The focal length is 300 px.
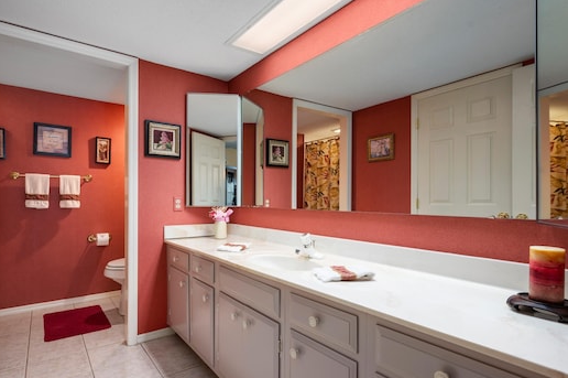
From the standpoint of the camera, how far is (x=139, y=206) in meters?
2.45

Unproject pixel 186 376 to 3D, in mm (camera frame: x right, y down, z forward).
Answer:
(-676, 1293, 1972)

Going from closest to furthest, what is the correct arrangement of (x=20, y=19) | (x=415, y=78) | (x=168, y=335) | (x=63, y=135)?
(x=415, y=78) < (x=20, y=19) < (x=168, y=335) < (x=63, y=135)

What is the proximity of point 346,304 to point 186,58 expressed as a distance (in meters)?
2.33

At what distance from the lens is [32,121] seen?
10.2 ft

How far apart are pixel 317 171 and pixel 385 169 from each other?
1.53ft

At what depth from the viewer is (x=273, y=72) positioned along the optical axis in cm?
236

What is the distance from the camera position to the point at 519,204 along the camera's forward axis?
116 cm

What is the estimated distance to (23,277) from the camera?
9.89 ft

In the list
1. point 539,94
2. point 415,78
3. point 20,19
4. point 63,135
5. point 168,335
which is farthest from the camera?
point 63,135

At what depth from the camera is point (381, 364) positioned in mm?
950

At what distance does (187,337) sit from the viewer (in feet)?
7.17

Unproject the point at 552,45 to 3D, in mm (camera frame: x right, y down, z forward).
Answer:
(901, -481, 1053)

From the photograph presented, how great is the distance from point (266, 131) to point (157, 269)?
1535 millimetres

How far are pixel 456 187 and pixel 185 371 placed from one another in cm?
207

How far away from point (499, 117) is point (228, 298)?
1.57m

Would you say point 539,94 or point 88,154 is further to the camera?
point 88,154

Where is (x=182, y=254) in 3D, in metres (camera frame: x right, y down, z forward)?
(-0.81, 0.51, 2.28)

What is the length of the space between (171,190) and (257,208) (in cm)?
80

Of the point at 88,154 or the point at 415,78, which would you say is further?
the point at 88,154

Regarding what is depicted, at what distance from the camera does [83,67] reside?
2.66 meters

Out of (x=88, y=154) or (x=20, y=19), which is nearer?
(x=20, y=19)

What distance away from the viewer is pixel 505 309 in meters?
0.97
